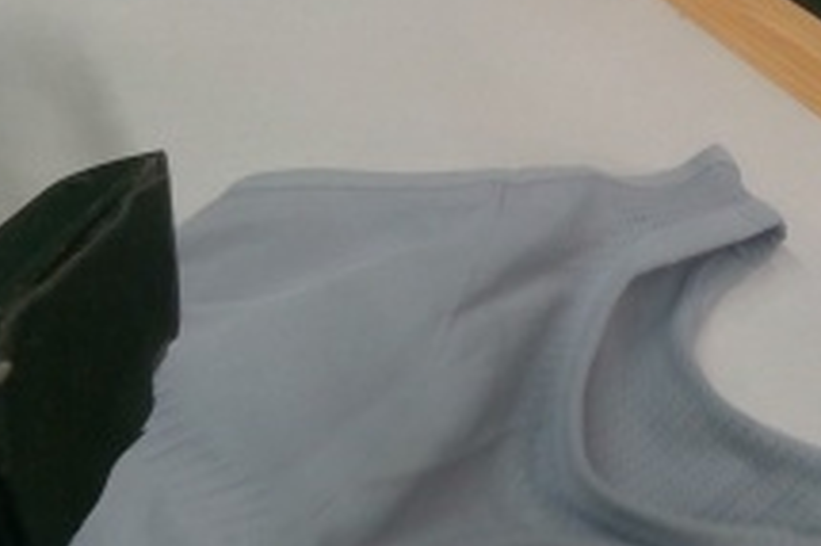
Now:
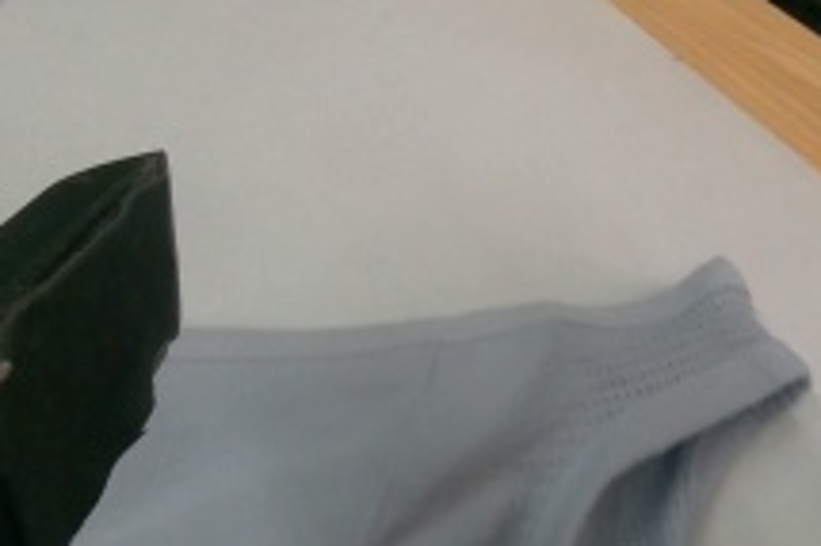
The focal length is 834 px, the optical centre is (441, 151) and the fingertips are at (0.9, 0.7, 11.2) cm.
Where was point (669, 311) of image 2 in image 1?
[676, 180]
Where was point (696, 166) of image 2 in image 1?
[699, 90]
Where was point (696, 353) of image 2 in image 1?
[696, 204]
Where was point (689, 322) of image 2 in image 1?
[692, 186]
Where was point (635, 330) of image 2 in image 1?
[651, 188]
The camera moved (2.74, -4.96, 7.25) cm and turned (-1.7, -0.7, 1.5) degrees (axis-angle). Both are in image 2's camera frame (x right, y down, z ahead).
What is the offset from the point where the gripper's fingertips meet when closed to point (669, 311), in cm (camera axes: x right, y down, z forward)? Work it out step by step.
Same point in image 1: (676, 180)
Lens distortion: small
Corrected for the turn = (676, 180) rotated by (1.7, 0.7, -1.5) degrees = (687, 149)
Shift in y = 149 − 311 = -162 px
Pixels from centre = 149 − 151 = -2 px
Depth = (focal length × move down − pixels from centre × move ahead) ÷ shift = (834 × (-4.96) − (-2) × 7.25) ÷ (-162) = (-4136.64 − (-14.5)) ÷ (-162) = -4122.14 ÷ (-162) = 25.4 cm
Right of the camera = (x − centre x) × depth ÷ focal length = (669 − 441) × 25.4 ÷ 834 = 6.9 cm
Down from the camera = (y − centre y) × depth ÷ focal length = (311 − 151) × 25.4 ÷ 834 = 4.9 cm
Offset = (right, down, depth) − fingertips = (6.9, 4.9, 25.4) − (0.9, 0.7, 11.2) = (6.0, 4.2, 14.2) cm
Between the fingers? no
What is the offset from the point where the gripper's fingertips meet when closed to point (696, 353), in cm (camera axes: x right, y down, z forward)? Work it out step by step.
Same point in image 1: (696, 204)
Lens distortion: small
Corrected for the turn = (696, 204) rotated by (1.7, 0.7, -1.5) degrees = (708, 173)
Shift in y = 173 − 353 = -180 px
Pixels from centre = 173 − 151 = 22 px
Depth = (focal length × move down − pixels from centre × move ahead) ÷ shift = (834 × (-4.96) − 22 × 7.25) ÷ (-180) = (-4136.64 − 159.5) ÷ (-180) = -4296.14 ÷ (-180) = 23.9 cm
Right of the camera = (x − centre x) × depth ÷ focal length = (696 − 441) × 23.9 ÷ 834 = 7.3 cm
Down from the camera = (y − centre y) × depth ÷ focal length = (353 − 151) × 23.9 ÷ 834 = 5.8 cm
Offset = (right, down, depth) − fingertips = (7.3, 5.8, 23.9) − (0.9, 0.7, 11.2) = (6.4, 5.1, 12.7) cm
Between the fingers? no
